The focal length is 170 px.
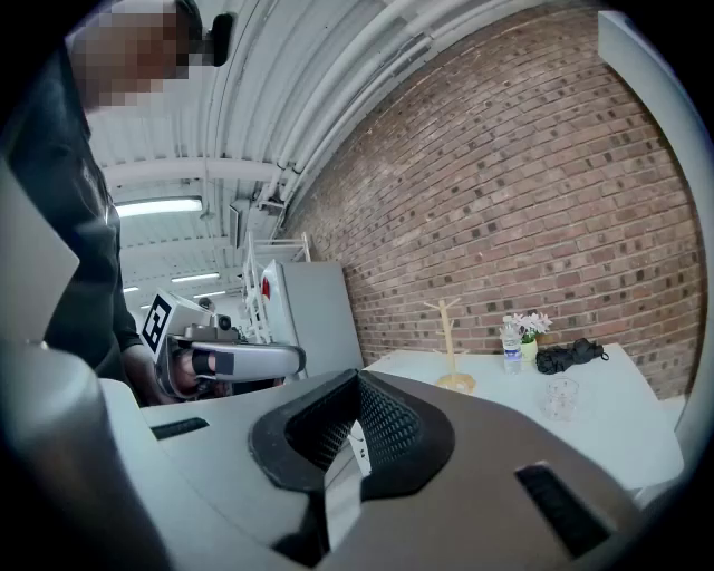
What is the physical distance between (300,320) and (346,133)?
5.429 ft

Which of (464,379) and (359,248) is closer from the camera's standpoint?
(464,379)

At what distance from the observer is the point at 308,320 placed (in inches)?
44.27

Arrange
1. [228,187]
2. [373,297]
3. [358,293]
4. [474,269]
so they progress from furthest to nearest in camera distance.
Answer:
1. [228,187]
2. [358,293]
3. [373,297]
4. [474,269]

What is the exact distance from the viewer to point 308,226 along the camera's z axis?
6.319 ft

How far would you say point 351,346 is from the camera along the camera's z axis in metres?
1.314

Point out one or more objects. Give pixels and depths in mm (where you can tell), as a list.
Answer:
- cup (560, 396)
- tree (450, 351): 558 mm

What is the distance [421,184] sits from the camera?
848 millimetres

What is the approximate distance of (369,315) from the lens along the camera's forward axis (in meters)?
1.319

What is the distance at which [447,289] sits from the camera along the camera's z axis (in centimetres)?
83.5

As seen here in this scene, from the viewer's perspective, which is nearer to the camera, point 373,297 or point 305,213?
point 373,297

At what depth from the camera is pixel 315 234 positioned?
181.9cm

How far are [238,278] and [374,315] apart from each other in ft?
14.819

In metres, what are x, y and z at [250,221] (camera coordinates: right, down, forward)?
(-1.611, -1.010, 2.176)

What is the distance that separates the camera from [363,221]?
48.91 inches

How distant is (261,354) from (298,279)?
1074 mm

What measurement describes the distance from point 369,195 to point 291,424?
4.364 feet

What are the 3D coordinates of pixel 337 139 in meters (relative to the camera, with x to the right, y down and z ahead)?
(-0.195, -1.398, 1.275)
